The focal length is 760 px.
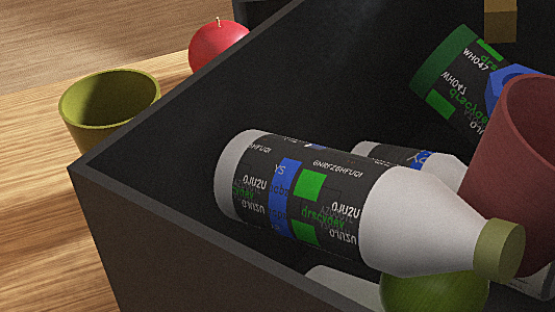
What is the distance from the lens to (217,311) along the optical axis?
366mm

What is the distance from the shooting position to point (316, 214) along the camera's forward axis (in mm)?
397

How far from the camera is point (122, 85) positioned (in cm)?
66.4

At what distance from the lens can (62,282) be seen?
24.24 inches

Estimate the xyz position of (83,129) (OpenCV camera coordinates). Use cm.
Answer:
(-15.2, -2.1, 60.0)

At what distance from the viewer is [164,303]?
401mm

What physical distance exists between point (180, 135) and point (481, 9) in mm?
312

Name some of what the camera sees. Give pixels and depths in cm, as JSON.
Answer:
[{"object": "bottle", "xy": [361, 209], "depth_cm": 37.9}, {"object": "block", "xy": [500, 13], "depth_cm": 53.3}]

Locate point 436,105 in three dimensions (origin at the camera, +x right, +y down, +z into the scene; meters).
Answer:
(0.118, -0.037, 0.559)

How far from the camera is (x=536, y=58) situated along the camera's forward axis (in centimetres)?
61.4

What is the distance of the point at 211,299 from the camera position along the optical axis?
0.361 meters

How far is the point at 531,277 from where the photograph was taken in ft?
1.703
